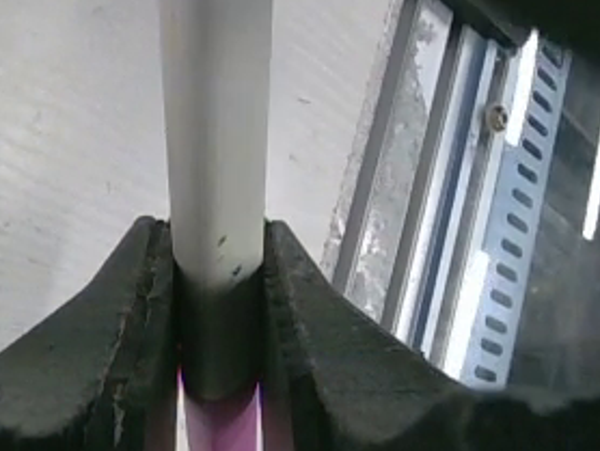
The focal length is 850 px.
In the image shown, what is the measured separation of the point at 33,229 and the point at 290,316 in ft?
0.386

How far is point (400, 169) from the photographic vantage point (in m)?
0.303

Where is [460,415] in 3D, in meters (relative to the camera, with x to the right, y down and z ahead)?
(0.006, 0.007, 0.035)

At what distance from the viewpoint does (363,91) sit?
11.10 inches

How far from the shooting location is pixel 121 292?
0.105 meters

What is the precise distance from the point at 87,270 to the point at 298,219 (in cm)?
7.6

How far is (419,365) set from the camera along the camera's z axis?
0.086 meters

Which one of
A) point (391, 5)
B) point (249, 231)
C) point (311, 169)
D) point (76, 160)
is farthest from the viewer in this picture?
point (391, 5)

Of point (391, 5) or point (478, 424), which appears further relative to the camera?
point (391, 5)

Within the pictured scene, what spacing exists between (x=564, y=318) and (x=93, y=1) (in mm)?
273

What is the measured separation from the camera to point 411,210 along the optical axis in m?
0.310

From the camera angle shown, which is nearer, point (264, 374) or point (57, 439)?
point (57, 439)

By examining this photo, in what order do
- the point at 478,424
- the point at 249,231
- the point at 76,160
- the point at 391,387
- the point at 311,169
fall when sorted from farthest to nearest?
the point at 311,169
the point at 76,160
the point at 249,231
the point at 391,387
the point at 478,424

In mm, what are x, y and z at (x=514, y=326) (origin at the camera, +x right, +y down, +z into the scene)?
(88, 41, 365)

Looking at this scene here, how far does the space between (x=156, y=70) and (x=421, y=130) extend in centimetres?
12.3

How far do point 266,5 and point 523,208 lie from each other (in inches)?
11.56

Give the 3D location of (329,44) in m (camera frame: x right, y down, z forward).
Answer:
(0.009, -0.058, 0.269)

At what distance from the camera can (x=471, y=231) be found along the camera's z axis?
0.338m

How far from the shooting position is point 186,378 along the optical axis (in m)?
0.125

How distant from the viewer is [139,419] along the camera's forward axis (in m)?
0.074

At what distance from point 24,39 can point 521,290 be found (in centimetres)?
24.5

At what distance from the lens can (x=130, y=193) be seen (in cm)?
21.8
